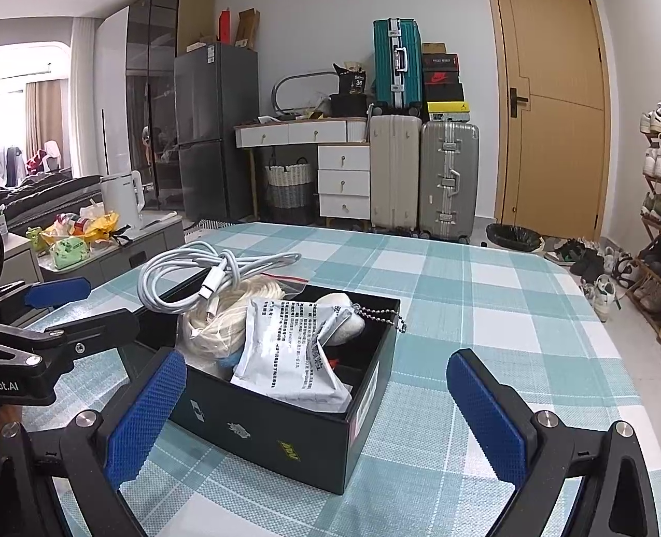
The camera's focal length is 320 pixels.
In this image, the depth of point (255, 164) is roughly 230 centimetres.
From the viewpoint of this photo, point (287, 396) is 16 centimetres away.
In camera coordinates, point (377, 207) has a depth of 196 centimetres.
